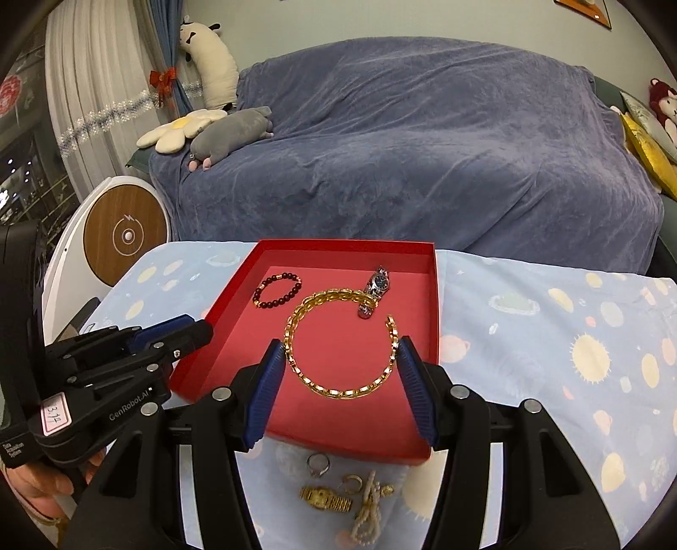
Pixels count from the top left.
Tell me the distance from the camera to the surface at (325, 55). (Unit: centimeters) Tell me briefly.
101.1 cm.
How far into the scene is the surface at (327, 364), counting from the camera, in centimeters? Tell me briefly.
Roughly 25.6 cm from the viewpoint.
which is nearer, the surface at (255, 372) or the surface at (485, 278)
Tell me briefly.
The surface at (255, 372) is in front.
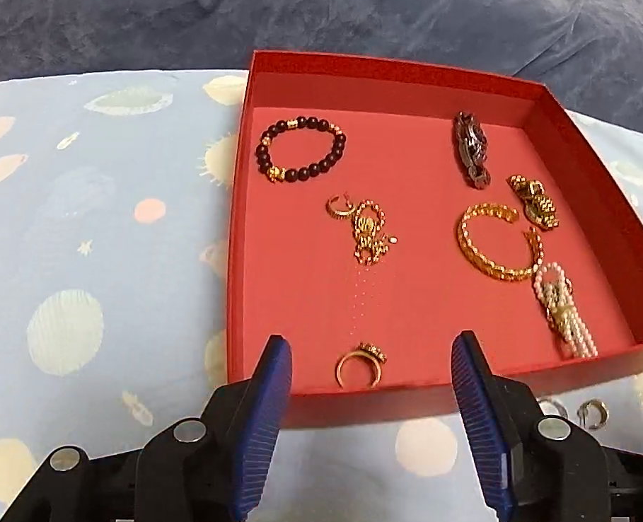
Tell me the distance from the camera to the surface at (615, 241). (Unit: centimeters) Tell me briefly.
24.4 cm.
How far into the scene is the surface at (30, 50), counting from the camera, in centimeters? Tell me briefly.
Roughly 65.4 cm from the viewpoint.
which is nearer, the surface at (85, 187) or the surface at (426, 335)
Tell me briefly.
The surface at (426, 335) is in front.
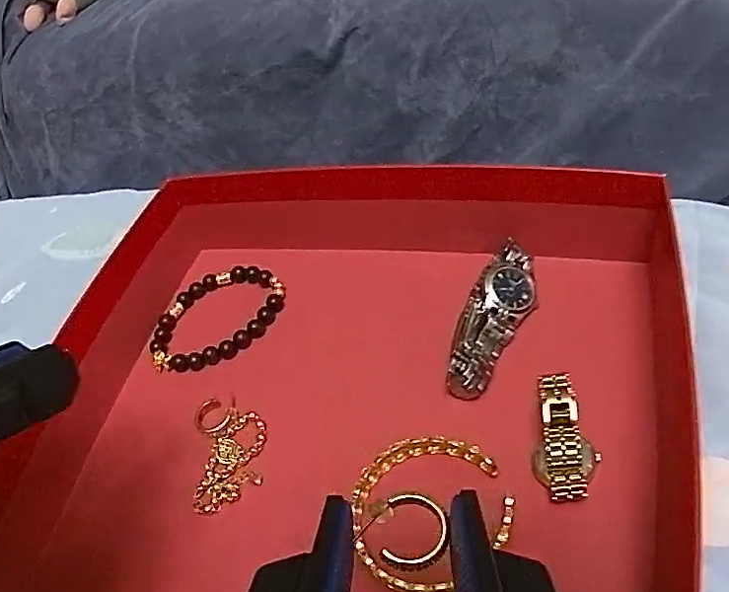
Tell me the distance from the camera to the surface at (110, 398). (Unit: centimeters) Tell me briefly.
26.4 cm.
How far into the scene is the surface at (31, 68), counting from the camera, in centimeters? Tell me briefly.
Roughly 91.6 cm from the viewpoint.
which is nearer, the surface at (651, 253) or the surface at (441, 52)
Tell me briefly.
The surface at (651, 253) is in front.
